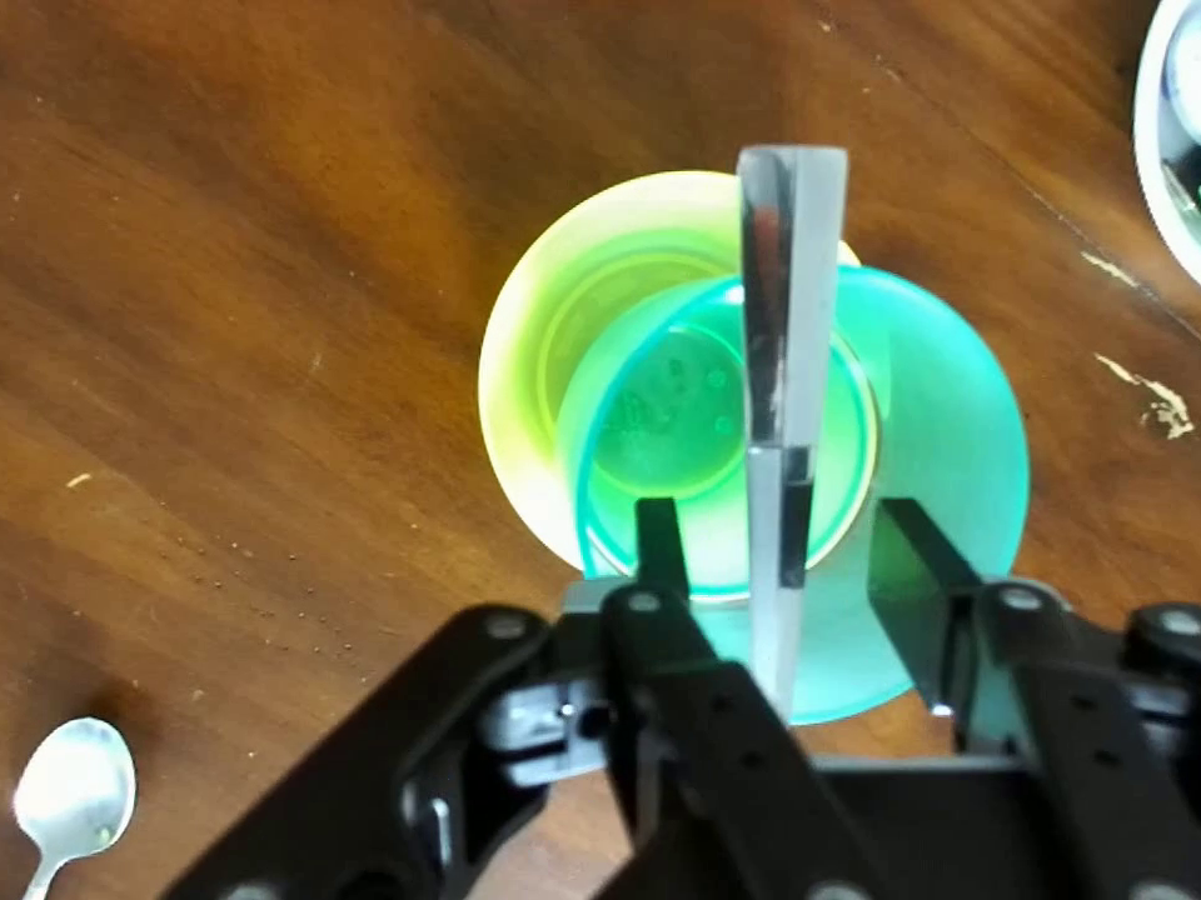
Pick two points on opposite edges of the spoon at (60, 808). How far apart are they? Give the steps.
Real size: about 4.0 cm
Edges: (13, 814), (135, 799)
Size in pixels = sqrt((135 - 13)^2 + (814 - 799)^2) = 123 px
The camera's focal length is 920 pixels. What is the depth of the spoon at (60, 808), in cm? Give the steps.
Depth = focal length * real size / size in pixels = 920 * 4.0 / 123 = 29.9 cm
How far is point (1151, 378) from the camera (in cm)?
33.5
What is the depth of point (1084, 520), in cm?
34.1
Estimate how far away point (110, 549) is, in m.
0.289
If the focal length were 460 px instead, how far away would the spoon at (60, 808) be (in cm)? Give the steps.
Depth = focal length * real size / size in pixels = 460 * 4.0 / 123 = 15.0 cm
